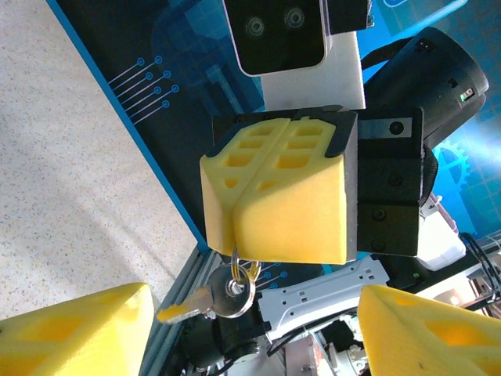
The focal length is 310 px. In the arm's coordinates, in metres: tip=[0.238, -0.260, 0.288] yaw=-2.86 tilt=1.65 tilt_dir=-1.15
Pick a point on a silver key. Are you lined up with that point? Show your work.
Silver key: at (232, 302)
Going straight down, the gripper lands at: (254, 299)
Offset right in the picture ≈ -0.011 m
Offset up in the picture ≈ -0.012 m
Picture right, in the arm's axes = (cos(yaw), sin(yaw)) = (cos(-2.86), sin(-2.86)) = (-0.961, -0.278)
Picture up, in the arm's axes = (-sin(yaw), cos(yaw)) = (0.278, -0.961)
Move = offset right × picture right + offset up × picture up = -0.011 × (-0.961, -0.278) + (-0.012) × (0.278, -0.961) = (0.007, 0.015) m
Target = tip + move = (0.238, -0.260) + (0.007, 0.015) = (0.245, -0.245) m
Length of the move = √(0.007² + 0.015²) = 0.017 m
Lined up (within 0.02 m)? 0.017 < 0.02, so yes
